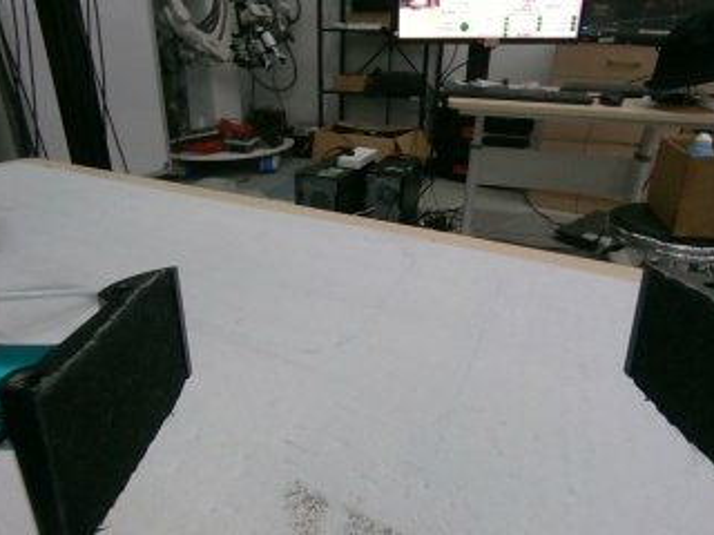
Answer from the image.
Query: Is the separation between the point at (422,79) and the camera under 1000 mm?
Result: nope
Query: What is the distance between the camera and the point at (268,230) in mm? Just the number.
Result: 463
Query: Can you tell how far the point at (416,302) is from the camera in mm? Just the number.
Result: 347
